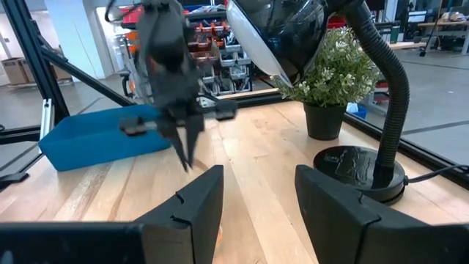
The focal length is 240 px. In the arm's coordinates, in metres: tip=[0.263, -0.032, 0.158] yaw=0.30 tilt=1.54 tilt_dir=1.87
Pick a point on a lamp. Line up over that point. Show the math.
Lamp: at (279, 26)
Going straight down, the gripper lands: below the image
Gap right in the image ≈ 0.037 m
Gap up in the image ≈ 0.150 m
Image right, in the arm's axes = (cos(yaw), sin(yaw)) = (cos(0.30), sin(0.30)) = (0.955, 0.296)
Image up, in the arm's axes = (-sin(yaw), cos(yaw)) = (-0.296, 0.955)
Move = gap right × image right + gap up × image up = 0.037 × (0.955, 0.296) + 0.150 × (-0.296, 0.955) = (-0.009, 0.154) m
Target = tip + move = (0.263, -0.032) + (-0.009, 0.154) = (0.254, 0.122) m
Distance to move = √((-0.009)² + 0.154²) = 0.154 m
Lined up to begin with (within 0.02 m)? 0.154 ≥ 0.02, so no
